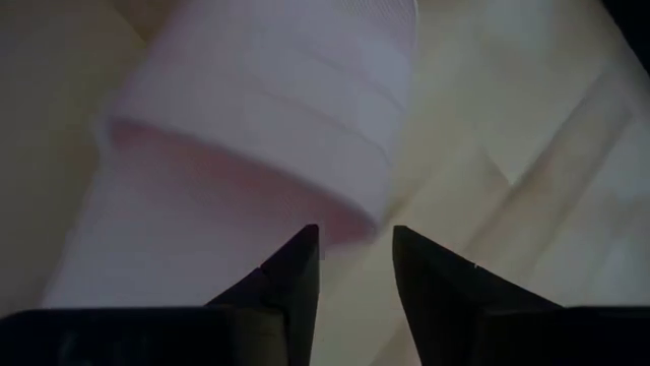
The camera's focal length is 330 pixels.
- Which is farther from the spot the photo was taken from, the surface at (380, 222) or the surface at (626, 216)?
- The surface at (626, 216).
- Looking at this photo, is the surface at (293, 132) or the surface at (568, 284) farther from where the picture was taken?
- The surface at (568, 284).
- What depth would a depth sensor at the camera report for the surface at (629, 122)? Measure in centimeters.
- 25.6cm.
